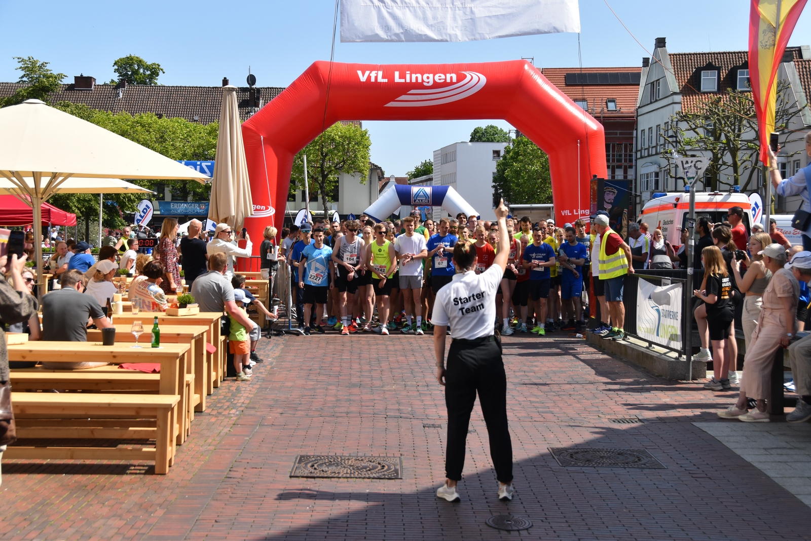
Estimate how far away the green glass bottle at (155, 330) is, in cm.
950.0
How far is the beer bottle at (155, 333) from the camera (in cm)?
950.0
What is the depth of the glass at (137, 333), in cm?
915.0
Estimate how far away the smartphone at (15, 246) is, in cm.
650.0
